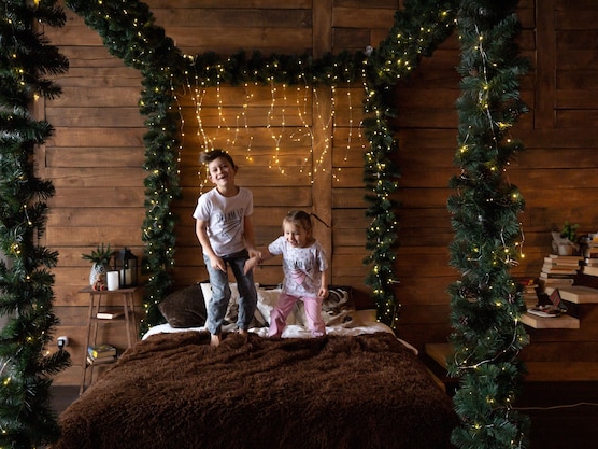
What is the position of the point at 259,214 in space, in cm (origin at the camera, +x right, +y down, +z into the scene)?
(-35, -9, 424)

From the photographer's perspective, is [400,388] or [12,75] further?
[400,388]

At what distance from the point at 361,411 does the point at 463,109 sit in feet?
4.67

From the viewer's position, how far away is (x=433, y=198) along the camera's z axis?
4306mm

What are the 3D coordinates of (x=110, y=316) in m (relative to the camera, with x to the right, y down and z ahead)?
(-1.57, 0.76, 3.99)

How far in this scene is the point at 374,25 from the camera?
4241 mm

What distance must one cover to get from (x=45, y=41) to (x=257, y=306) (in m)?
2.37

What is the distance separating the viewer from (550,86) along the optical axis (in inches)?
170

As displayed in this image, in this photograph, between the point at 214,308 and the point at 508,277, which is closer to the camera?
the point at 508,277

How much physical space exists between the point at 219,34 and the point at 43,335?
10.2 ft

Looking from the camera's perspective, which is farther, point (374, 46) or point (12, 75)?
point (374, 46)

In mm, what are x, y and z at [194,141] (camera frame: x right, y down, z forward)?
(-912, -720, 4187)

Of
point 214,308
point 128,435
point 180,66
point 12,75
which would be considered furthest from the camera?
point 180,66

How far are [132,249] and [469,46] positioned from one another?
3.26 meters

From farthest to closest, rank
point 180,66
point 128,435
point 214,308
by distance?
point 180,66, point 214,308, point 128,435

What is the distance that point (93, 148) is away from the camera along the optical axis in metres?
4.23

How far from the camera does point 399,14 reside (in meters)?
3.04

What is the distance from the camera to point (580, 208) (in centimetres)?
431

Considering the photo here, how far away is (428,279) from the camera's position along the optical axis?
4337 millimetres

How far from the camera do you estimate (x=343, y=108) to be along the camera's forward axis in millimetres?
4244

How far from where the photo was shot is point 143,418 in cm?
218

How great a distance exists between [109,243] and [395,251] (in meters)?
2.50

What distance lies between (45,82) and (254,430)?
5.61ft
